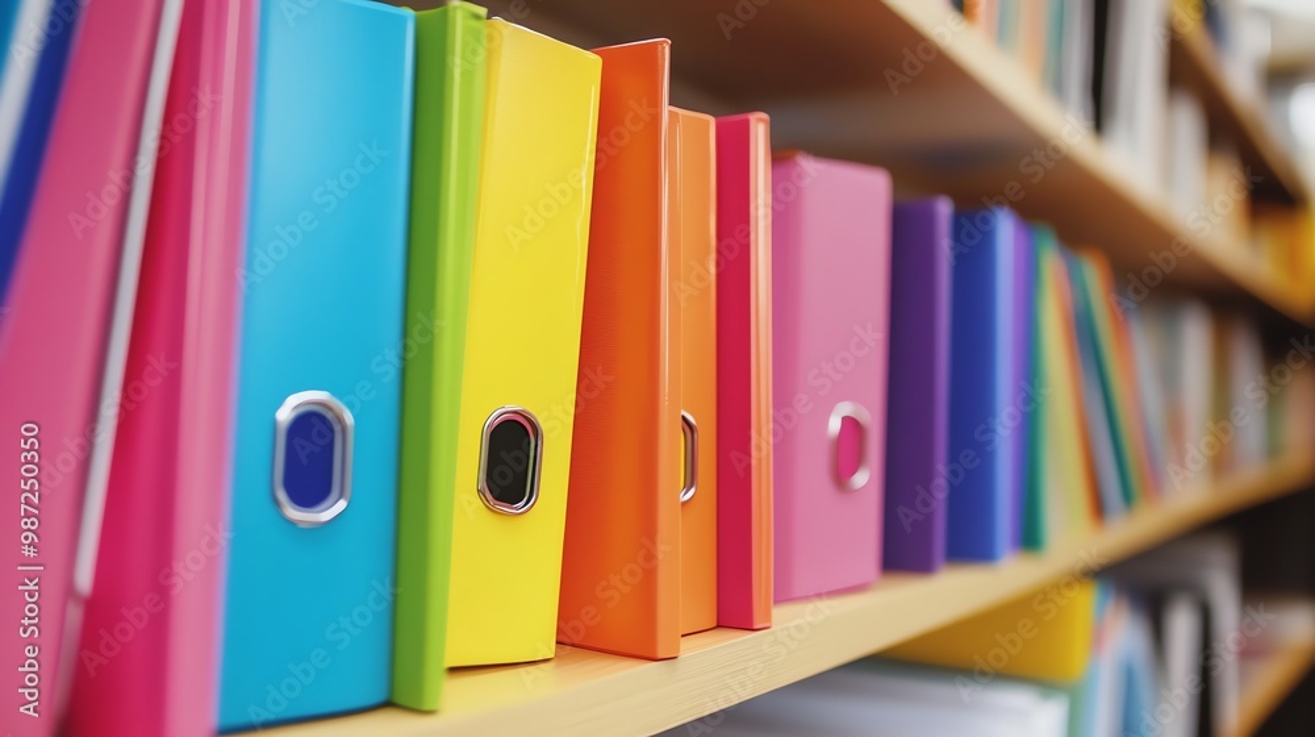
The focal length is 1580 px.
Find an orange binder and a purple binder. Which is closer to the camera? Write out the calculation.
Orange binder: at (631, 392), depth ~ 90.3 cm
Purple binder: at (918, 387), depth ~ 122.1 cm
Depths: 90.3 < 122.1
Answer: orange binder
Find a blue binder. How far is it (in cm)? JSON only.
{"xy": [988, 384], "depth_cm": 129.5}
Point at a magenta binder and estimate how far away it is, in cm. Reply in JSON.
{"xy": [830, 371], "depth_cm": 109.8}
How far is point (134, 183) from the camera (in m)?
0.722
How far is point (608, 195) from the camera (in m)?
0.918
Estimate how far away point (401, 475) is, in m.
0.806
